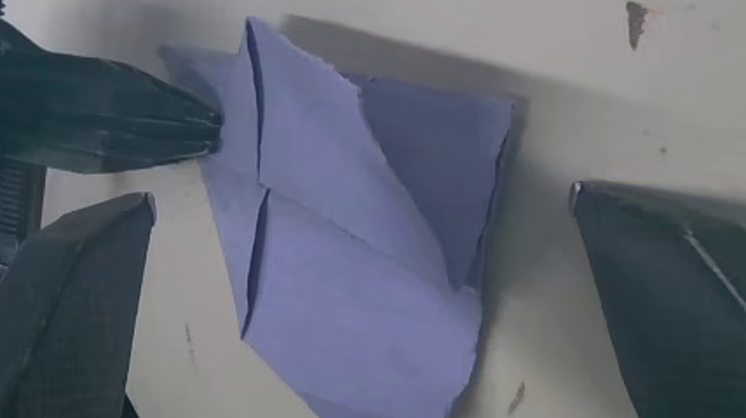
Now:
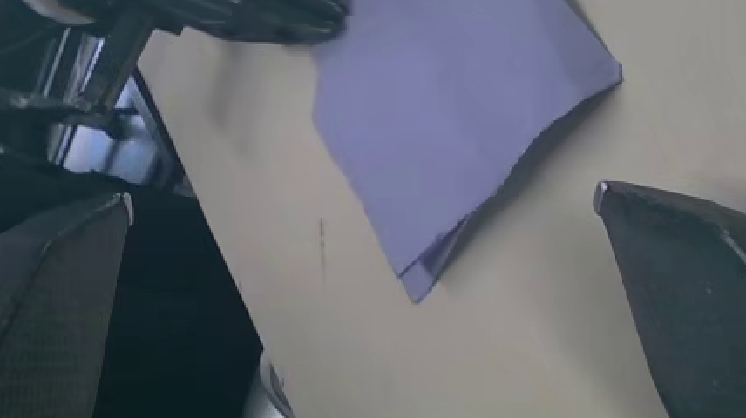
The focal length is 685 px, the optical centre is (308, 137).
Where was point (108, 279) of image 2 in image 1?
on the gripper
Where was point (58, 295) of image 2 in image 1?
on the gripper
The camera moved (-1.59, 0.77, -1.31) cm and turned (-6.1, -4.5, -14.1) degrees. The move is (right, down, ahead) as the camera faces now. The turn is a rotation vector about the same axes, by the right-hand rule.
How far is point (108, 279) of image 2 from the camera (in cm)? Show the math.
Same point in image 1: it moves with the camera, so can't triangulate
Depth by eye ≈ 9.2 cm
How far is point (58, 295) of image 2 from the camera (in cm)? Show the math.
Same point in image 1: it moves with the camera, so can't triangulate
Depth by eye ≈ 7.4 cm
